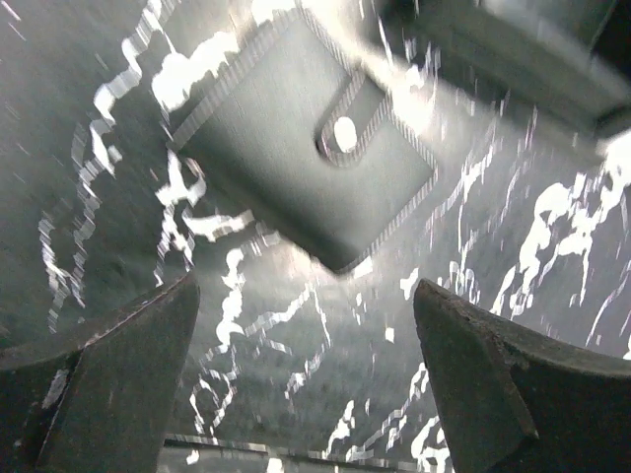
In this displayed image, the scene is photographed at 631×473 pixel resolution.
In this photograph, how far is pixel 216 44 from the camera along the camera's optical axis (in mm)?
161

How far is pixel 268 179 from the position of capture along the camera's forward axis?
0.184 m

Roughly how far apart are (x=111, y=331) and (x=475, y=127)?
191mm

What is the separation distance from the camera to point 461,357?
101 mm

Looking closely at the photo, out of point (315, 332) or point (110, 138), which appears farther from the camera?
point (315, 332)

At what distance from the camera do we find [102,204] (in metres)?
0.171

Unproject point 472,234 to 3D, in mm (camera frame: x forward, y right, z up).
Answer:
(222, 95, 3)

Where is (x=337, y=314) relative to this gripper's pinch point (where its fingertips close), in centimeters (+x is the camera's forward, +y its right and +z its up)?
(7.0, 1.8, -2.4)

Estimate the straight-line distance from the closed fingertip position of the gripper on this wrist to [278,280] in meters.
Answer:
0.056

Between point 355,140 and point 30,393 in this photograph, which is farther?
point 355,140

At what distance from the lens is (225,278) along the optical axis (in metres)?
0.196

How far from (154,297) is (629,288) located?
0.310 meters

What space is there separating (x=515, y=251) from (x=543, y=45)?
12.2cm

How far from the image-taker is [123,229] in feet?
0.581

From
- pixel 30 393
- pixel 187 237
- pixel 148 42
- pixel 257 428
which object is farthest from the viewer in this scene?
pixel 257 428

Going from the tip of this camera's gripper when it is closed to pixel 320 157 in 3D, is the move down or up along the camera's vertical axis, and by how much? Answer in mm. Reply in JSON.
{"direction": "up", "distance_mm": 58}

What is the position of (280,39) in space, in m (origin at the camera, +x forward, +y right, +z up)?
(0.166, -0.012, 0.086)

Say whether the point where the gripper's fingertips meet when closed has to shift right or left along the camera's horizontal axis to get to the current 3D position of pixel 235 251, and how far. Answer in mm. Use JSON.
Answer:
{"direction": "left", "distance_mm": 35}

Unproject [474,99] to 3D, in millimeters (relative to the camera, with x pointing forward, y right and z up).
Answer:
(195, 85, 71)

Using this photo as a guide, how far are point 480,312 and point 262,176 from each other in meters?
0.114

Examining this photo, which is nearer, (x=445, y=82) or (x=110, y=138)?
(x=110, y=138)

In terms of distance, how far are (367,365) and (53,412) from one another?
19.3 cm

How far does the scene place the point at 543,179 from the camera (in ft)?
0.725

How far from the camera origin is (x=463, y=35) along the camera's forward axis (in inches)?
5.93

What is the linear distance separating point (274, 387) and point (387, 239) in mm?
108

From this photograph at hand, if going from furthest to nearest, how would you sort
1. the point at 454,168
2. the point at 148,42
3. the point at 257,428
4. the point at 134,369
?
the point at 257,428 → the point at 454,168 → the point at 148,42 → the point at 134,369

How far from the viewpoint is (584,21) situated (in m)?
0.193
